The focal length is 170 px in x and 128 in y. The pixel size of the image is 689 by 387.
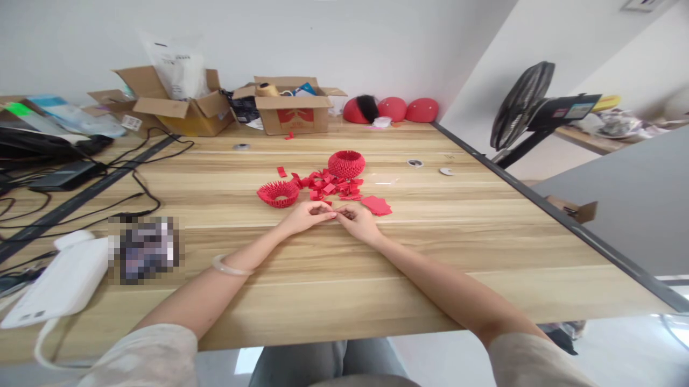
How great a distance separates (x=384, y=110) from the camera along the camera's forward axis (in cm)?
83.5

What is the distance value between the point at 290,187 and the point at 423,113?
0.876 metres

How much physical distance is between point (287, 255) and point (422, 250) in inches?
10.59

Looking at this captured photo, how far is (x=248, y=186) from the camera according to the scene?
46.8cm

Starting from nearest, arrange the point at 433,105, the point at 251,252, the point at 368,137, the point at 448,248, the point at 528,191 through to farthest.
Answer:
the point at 251,252, the point at 448,248, the point at 528,191, the point at 368,137, the point at 433,105

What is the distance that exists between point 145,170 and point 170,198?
190 millimetres

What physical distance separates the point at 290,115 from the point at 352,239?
2.074ft

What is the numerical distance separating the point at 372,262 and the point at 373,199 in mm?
200

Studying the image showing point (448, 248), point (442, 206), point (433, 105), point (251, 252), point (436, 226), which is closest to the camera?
point (251, 252)

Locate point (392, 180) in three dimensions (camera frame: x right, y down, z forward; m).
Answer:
(0.161, -0.062, 0.492)

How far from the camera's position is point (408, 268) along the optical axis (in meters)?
0.280

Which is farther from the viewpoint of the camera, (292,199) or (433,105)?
(433,105)

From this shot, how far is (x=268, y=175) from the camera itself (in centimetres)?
50.3

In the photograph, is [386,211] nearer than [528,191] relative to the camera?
Yes

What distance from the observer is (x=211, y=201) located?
0.417 metres

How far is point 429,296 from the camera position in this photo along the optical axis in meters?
0.264

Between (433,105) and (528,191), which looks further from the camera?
(433,105)

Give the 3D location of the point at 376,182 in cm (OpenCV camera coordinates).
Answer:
(11.1, -5.5, 48.2)

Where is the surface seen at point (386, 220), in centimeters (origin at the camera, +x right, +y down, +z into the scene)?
(11.3, 7.3, 39.1)

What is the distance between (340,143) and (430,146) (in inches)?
14.71

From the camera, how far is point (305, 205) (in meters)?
0.338

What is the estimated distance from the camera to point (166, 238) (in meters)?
0.345

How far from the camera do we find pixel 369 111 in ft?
2.543
